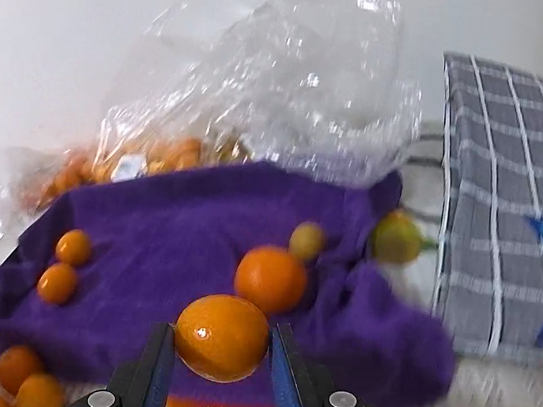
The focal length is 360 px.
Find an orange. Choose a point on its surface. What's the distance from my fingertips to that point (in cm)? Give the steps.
Where the fingertips would meet: pixel (224, 341), depth ≈ 12.9 cm
Orange: pixel (222, 333), depth ≈ 11.5 cm
Ahead = object depth − fingertip depth = 11.5 − 12.9 = -1.4 cm
Right of the fingertips ≈ -0.1 cm
Down from the fingertips ≈ -0.7 cm
Distance = √(ahead² + right² + down²) = √((-1.4)² + (-0.1)² + (-0.7)²) = 1.6 cm
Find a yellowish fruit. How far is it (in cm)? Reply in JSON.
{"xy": [309, 239], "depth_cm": 23.9}
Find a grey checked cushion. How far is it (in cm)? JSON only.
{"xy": [508, 132], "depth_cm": 22.4}
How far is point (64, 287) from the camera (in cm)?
27.7
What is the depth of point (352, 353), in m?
0.147
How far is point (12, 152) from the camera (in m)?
0.442
